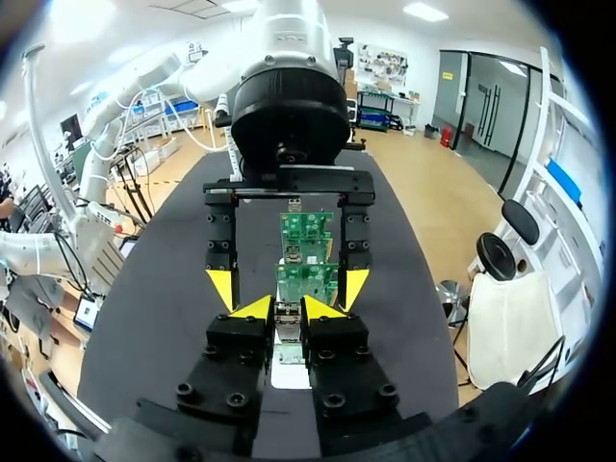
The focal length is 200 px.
Looking through the camera, the surface at (410, 210) is about 1.66 metres away.
Looking through the camera, the surface at (380, 82) is about 2.98 metres away.
Looking through the camera, the surface at (420, 154) is about 2.63 metres away.
Looking through the camera, the surface at (446, 194) is about 1.86 metres away.
Looking through the camera, the surface at (245, 228) is about 0.44 metres away.
